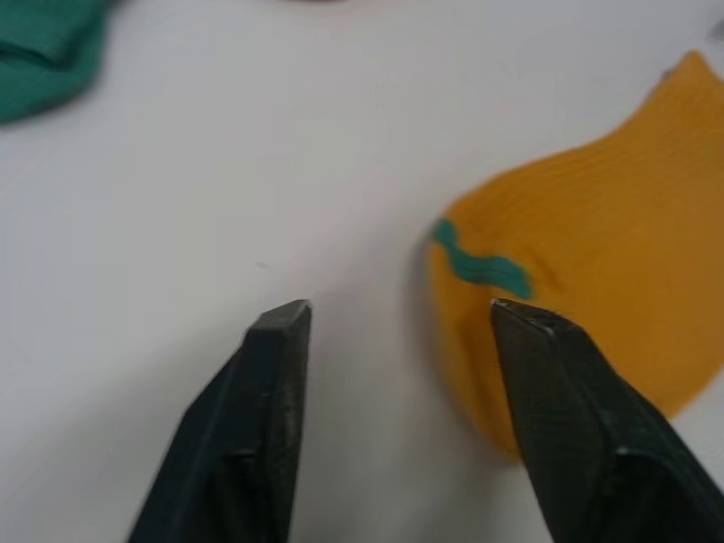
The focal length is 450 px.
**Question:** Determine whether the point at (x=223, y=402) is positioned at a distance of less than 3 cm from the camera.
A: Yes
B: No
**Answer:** B: No

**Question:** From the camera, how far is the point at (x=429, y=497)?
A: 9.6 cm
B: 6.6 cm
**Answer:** A: 9.6 cm

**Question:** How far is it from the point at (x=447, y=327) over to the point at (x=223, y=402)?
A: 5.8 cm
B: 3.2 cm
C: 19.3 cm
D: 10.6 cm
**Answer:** A: 5.8 cm

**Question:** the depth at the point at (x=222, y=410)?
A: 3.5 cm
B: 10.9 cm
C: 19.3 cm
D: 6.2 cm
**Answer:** D: 6.2 cm

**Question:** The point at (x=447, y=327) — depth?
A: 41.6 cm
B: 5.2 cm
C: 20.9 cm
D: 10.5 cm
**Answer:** D: 10.5 cm

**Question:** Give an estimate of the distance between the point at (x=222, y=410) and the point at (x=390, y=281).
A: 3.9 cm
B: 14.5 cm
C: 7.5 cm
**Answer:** C: 7.5 cm

